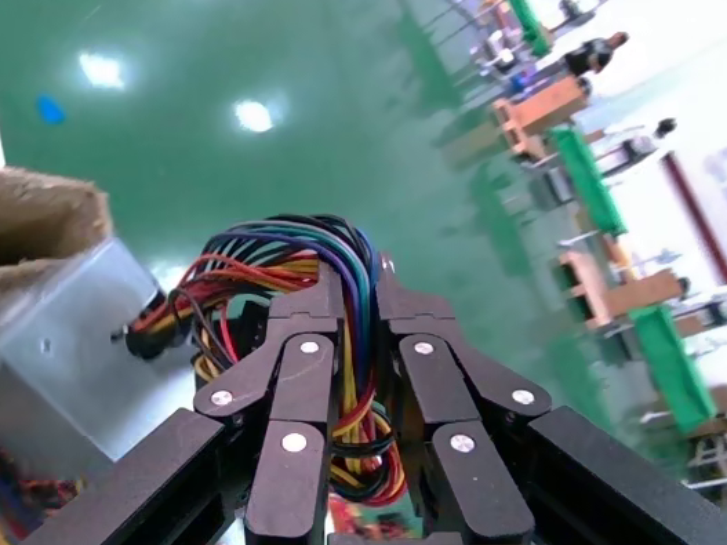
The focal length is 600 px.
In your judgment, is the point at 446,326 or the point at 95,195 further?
the point at 95,195

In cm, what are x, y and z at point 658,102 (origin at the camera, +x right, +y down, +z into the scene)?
(256.7, -148.7, 543.3)

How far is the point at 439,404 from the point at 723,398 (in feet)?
19.79

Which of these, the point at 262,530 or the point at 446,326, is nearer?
the point at 262,530

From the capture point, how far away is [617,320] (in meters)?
5.03

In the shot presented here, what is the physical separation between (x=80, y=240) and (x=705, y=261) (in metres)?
5.71

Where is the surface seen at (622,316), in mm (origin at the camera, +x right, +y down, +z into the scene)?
(2058, 351, 4972)

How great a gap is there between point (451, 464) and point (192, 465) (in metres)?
0.04

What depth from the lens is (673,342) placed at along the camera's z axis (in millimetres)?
4839

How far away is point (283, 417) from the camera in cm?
9.4

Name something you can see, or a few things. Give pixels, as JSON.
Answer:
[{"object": "power supply", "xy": [50, 370]}]

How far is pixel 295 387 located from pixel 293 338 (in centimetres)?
1.7

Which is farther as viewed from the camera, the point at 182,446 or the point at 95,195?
the point at 95,195

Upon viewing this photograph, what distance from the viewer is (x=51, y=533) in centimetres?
7.2

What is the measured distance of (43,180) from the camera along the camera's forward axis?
0.47 meters

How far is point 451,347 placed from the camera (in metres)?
0.12

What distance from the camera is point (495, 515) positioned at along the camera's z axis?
7.7cm

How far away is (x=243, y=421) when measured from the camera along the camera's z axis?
0.322 ft
